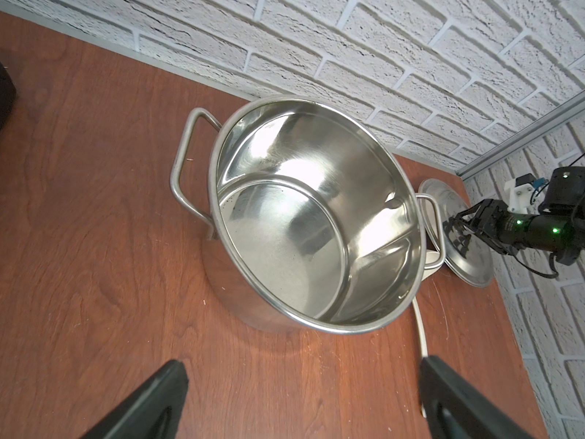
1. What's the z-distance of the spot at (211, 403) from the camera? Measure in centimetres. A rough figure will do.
I'd say 29 centimetres.
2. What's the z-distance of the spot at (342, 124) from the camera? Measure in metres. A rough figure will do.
0.34 metres, roughly.
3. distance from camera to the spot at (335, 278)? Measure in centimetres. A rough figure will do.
Close to 41 centimetres.
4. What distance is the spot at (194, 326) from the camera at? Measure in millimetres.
310 millimetres.
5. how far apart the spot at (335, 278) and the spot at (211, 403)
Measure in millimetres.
About 232 millimetres apart.
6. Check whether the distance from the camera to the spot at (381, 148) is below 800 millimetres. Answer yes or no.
yes
